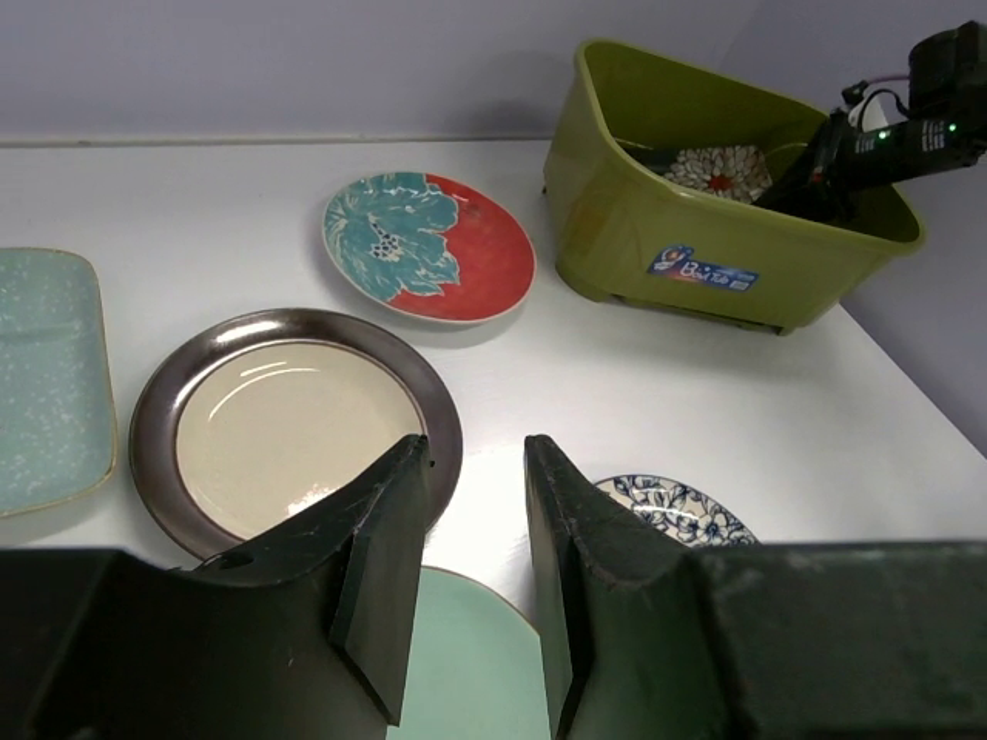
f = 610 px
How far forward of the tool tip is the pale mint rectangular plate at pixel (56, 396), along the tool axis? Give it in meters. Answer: 0.161 m from the fingertips.
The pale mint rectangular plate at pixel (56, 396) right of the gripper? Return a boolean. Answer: false
